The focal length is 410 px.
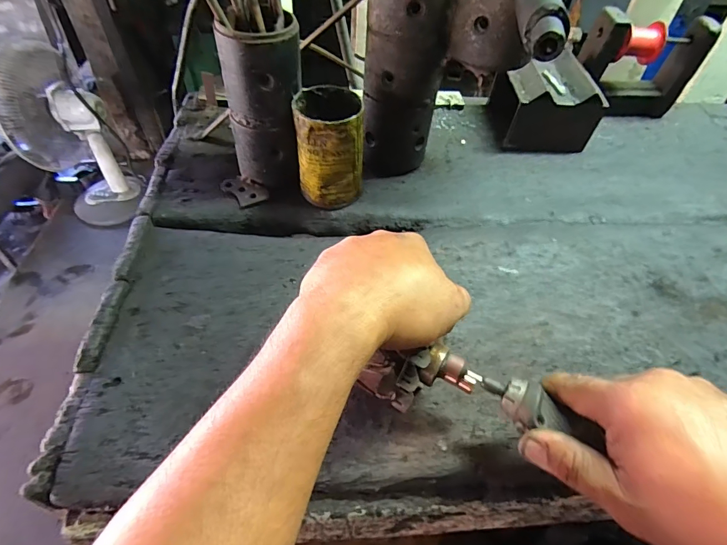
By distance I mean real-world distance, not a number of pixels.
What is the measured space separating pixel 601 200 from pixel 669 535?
430 mm

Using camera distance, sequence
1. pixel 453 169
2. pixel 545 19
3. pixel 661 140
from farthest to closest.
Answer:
pixel 661 140 → pixel 453 169 → pixel 545 19

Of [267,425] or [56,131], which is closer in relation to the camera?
[267,425]

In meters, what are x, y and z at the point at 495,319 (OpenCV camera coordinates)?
(0.134, 0.047, 0.416)

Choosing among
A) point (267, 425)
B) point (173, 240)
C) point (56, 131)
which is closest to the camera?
point (267, 425)

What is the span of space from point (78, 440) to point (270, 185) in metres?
0.314

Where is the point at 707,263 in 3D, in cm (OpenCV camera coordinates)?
(39.4, -1.0, 47.2)

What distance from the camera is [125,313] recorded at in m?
0.384

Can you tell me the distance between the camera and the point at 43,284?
57.07 inches

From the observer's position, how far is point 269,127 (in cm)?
44.7

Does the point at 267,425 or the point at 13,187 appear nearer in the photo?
the point at 267,425

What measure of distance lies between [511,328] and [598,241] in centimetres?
17.5

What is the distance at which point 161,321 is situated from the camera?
38.8 centimetres

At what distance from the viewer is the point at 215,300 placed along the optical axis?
0.408 metres

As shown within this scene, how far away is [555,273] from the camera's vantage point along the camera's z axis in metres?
0.454

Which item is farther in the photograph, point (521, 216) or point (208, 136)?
point (208, 136)

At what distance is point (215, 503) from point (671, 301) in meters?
0.471

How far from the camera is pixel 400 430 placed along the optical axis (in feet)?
1.111

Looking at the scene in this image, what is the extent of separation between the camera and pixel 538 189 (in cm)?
53.9

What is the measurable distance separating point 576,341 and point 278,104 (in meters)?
0.381

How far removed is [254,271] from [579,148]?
0.490 metres

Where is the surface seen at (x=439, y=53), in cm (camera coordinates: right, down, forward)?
(8.0, -23.1, 43.3)

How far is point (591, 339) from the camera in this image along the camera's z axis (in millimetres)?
403
